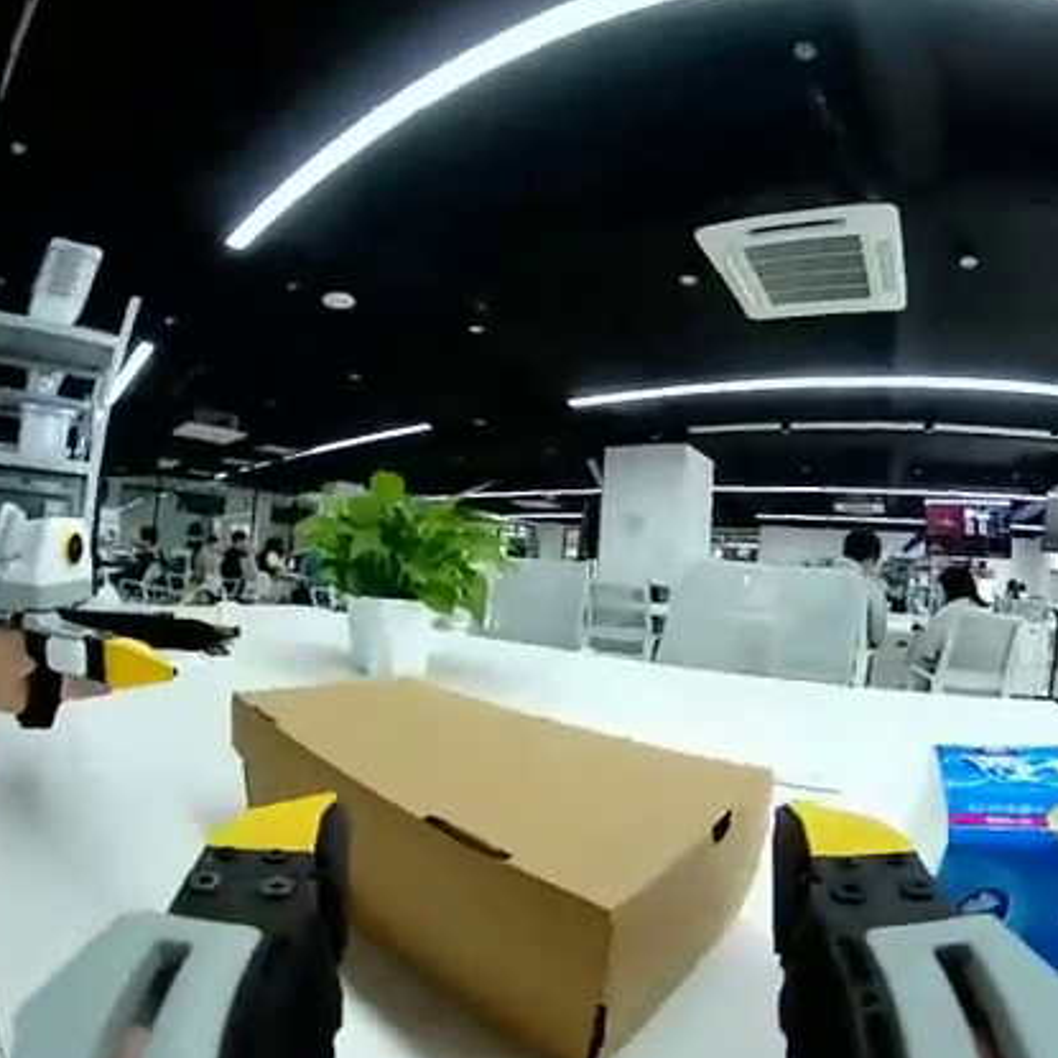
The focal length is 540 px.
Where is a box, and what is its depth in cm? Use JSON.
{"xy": [546, 865], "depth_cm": 15.3}
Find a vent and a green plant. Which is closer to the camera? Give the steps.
Vent: pixel (814, 263), depth ≈ 202.2 cm
Green plant: pixel (388, 544), depth ≈ 81.8 cm
Depths: 81.8 < 202.2
Closer: green plant
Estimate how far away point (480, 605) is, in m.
0.897
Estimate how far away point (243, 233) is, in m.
2.054
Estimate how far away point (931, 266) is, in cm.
198.1
